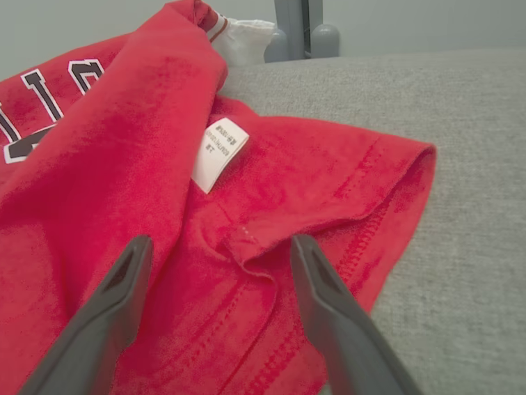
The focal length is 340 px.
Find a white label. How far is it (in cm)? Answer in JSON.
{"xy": [221, 152], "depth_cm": 14.3}
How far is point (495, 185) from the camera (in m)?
0.121
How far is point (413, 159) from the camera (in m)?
0.117
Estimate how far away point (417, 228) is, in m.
0.117
